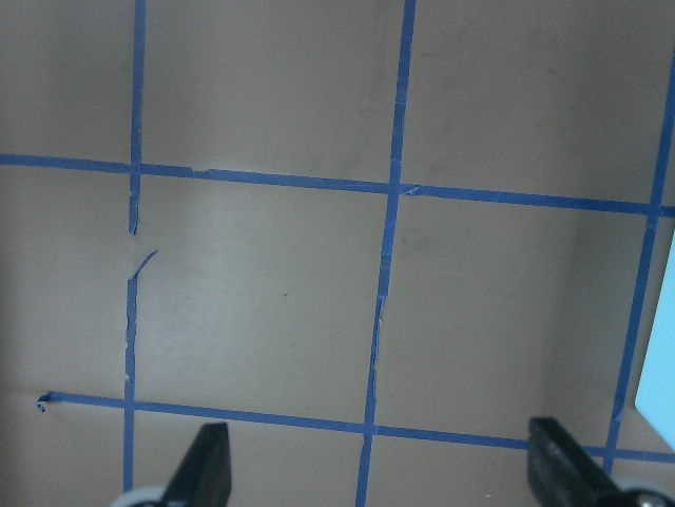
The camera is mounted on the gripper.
Q1. Work out how far the surface at column 321, row 330 is from the camera's viewpoint.
[A] 48.0 centimeters
[B] 34.0 centimeters
A1. [A] 48.0 centimeters

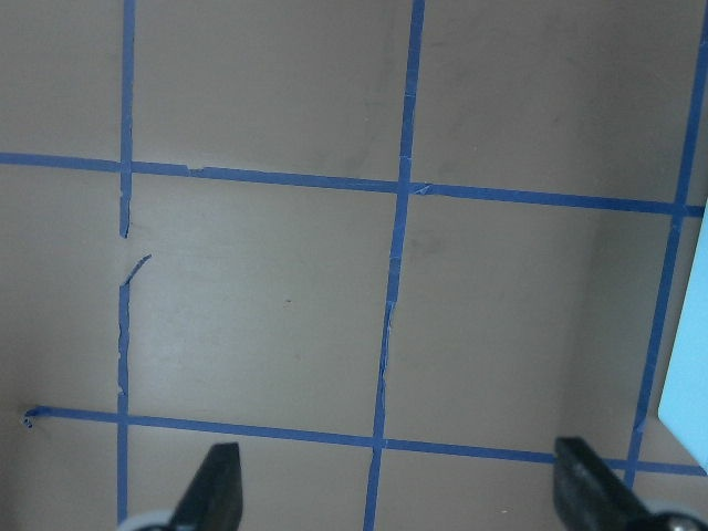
Q2. Work out how far the surface at column 419, row 172 is from the camera's viewpoint.
[A] 79.4 centimeters
[B] 44.6 centimeters
A2. [B] 44.6 centimeters

